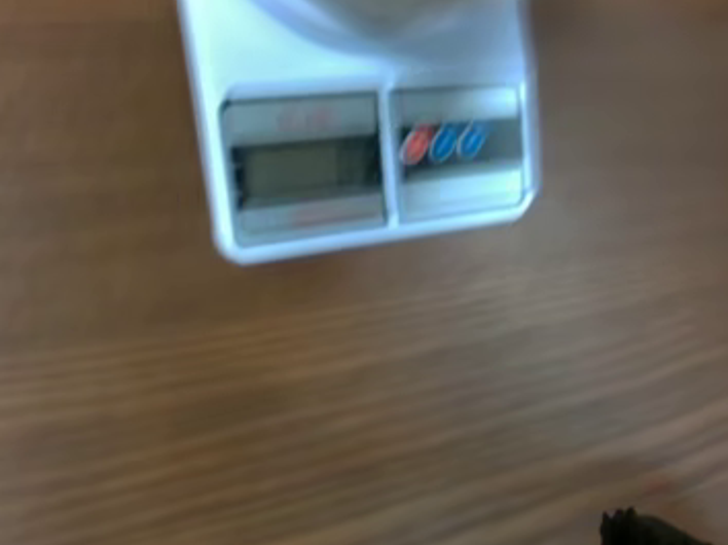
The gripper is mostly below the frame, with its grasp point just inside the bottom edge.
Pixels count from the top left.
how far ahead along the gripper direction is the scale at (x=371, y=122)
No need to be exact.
Roughly 21 centimeters
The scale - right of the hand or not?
Yep
